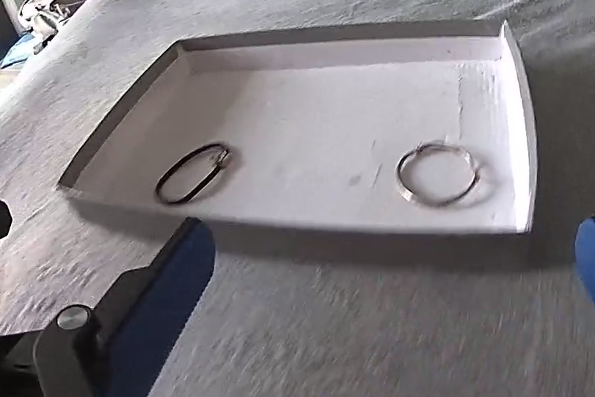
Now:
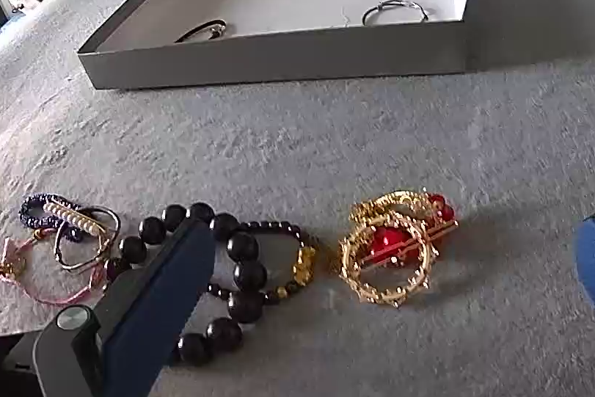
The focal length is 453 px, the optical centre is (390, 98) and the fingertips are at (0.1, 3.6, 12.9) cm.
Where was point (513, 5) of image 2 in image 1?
[579, 153]
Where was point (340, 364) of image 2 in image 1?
out of view
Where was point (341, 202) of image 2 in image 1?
out of view
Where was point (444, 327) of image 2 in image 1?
out of view
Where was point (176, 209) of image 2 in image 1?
out of view
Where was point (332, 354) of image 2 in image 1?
out of view
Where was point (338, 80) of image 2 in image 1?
[369, 269]
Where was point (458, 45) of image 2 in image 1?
[519, 240]
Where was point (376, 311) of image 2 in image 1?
out of view
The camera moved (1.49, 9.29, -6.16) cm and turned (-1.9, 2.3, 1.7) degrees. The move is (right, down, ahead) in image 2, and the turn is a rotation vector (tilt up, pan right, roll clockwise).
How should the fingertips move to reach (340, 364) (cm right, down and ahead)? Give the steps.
Same point in image 1: out of view, so can't triangulate
Estimated depth ≈ 14.8 cm
Right of the camera ≈ -1.9 cm
Down from the camera ≈ 10.0 cm
Offset = (right, down, depth) - fingertips = (-1.9, 10.0, 14.8) - (0.1, 3.6, 12.9) = (-2.0, 6.4, 1.9) cm
If I closed now, would that point be between the fingertips? no
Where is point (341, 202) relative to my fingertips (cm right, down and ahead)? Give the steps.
Same point in image 1: out of view, so can't triangulate
Estimated depth ≈ 21.1 cm
Right of the camera ≈ -2.3 cm
Down from the camera ≈ 5.0 cm
Offset = (right, down, depth) - fingertips = (-2.3, 5.0, 21.1) - (0.1, 3.6, 12.9) = (-2.4, 1.4, 8.2) cm
If I closed now, would that point be between the fingertips? no
